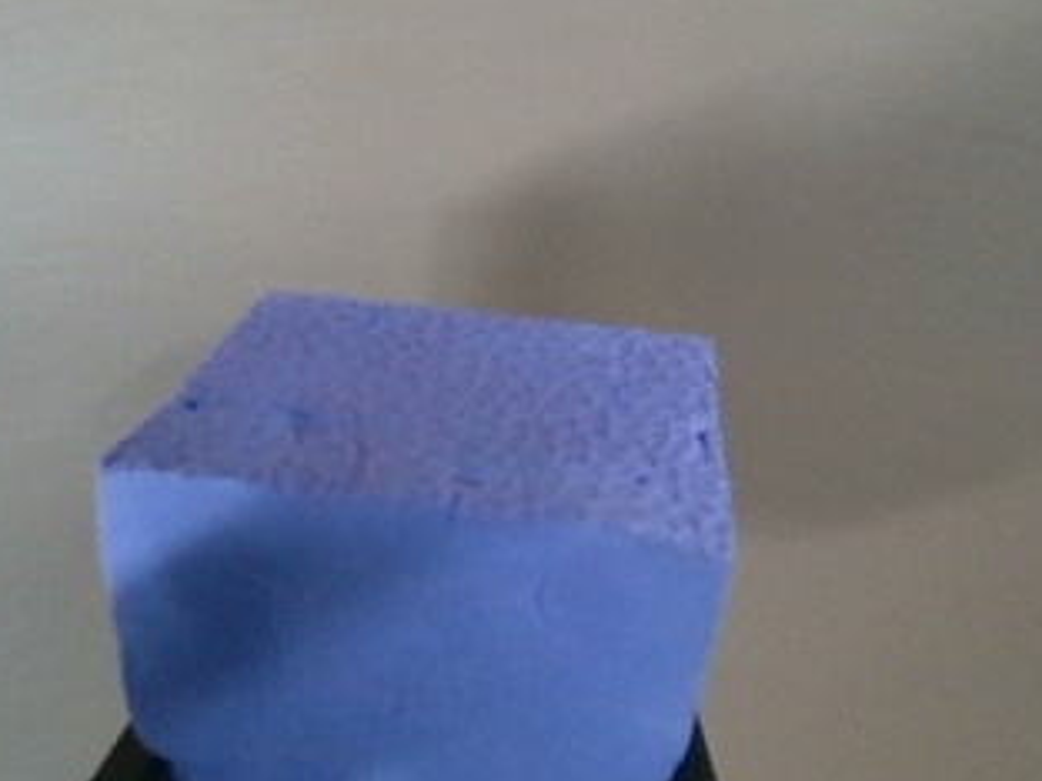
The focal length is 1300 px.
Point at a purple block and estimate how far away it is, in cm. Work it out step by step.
Position in the image: (419, 545)
Edges: (117, 624), (697, 697)
Size in the image = √((697 − 117)² + (697 − 624)²) = 585 px
Actual size ≈ 5.7 cm
Distance = focal length × actual size / size in the image = 1300 × 5.7 / 585 = 12.7 cm
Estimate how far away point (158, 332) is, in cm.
23.0
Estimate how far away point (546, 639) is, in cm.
12.1
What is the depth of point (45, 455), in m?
0.237
